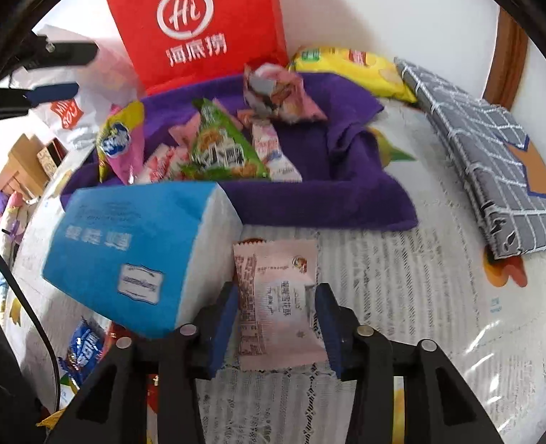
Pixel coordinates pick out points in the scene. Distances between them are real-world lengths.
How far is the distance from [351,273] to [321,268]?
20mm

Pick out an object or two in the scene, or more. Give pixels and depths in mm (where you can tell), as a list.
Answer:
- folded grey checked cloth (488,150)
- pale pink snack packet (275,304): 104 mm
- blue tissue pack (135,253): 92 mm
- towel (344,189): 127 mm
- green packet (222,150): 144 mm

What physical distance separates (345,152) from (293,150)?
0.054m

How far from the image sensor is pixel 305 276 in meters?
0.112

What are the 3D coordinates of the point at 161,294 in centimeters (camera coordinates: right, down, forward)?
(-4.8, 3.1, 8.2)

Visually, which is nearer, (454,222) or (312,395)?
(312,395)

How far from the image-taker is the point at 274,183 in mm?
135

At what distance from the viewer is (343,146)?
15.0cm

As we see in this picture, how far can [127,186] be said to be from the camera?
119 millimetres

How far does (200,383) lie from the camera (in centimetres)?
10.6

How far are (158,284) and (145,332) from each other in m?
0.024

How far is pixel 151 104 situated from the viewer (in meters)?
0.281

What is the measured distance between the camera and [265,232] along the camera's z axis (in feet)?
0.518

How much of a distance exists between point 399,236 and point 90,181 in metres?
0.346

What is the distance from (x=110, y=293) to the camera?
0.276 feet

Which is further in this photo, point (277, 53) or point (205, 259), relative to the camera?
point (277, 53)

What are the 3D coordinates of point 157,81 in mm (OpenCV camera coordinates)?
(-181, -223, 261)

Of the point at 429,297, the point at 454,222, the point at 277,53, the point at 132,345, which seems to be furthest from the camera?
the point at 277,53
